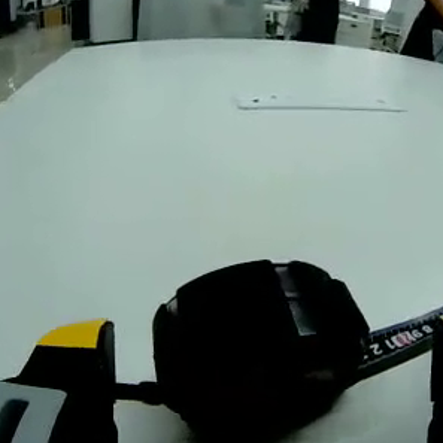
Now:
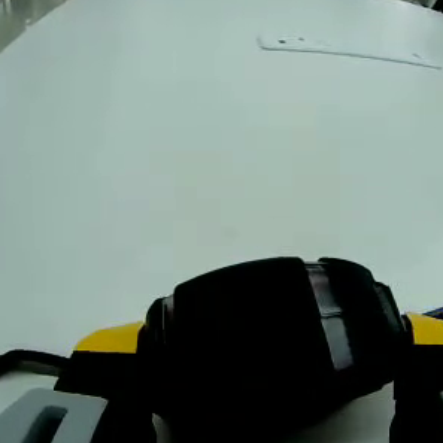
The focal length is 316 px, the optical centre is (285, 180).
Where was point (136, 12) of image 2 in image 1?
[119, 76]
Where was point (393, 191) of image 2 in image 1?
[367, 228]
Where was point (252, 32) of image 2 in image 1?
[229, 92]
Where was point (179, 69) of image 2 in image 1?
[164, 131]
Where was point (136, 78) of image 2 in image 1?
[125, 140]
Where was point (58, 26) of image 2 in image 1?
[46, 87]
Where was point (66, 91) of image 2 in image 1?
[60, 151]
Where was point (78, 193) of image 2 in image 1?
[79, 244]
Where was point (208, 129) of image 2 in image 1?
[194, 185]
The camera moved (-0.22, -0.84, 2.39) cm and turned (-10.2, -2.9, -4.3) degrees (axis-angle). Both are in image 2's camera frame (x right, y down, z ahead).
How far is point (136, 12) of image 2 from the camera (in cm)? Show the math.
Match in image 1: (119, 76)
Lens distortion: too large to triangulate
Depth by eye ≈ 47.5 cm
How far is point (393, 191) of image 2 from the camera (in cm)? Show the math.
Match in image 1: (367, 228)
Lens distortion: too large to triangulate
Depth by eye ≈ 23.1 cm
